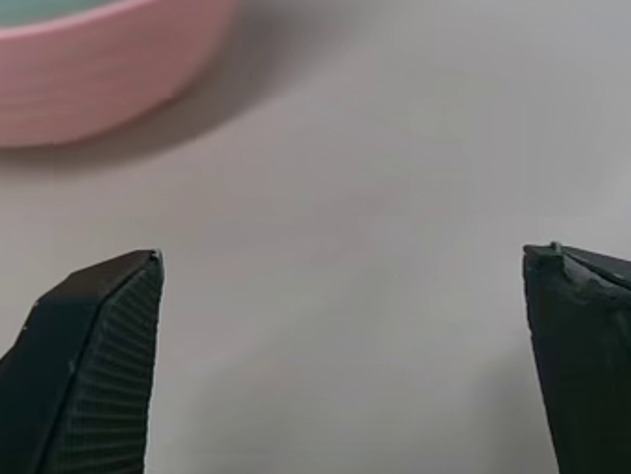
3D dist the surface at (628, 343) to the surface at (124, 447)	52 millimetres
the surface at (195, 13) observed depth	184 millimetres
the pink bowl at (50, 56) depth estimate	168 millimetres
